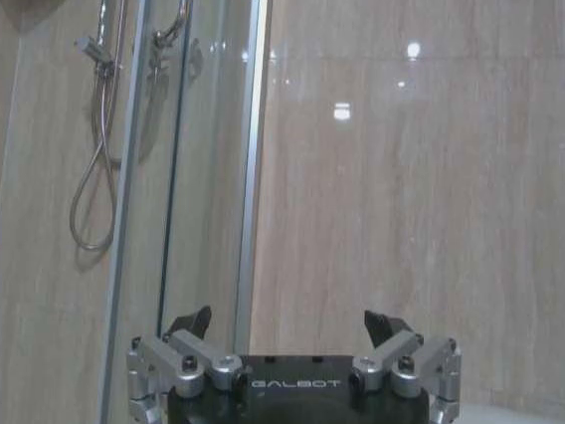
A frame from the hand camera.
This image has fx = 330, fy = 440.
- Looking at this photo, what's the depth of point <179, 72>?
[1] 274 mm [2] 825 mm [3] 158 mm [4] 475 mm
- 4
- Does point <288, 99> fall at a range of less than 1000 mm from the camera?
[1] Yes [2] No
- 1
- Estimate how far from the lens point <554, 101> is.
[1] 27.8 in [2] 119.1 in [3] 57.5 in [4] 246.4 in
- 1
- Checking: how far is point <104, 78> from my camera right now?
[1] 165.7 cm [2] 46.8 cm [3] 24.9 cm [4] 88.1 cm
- 4
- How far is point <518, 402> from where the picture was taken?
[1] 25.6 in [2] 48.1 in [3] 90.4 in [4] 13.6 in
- 1
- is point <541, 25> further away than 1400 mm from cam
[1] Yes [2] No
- 2
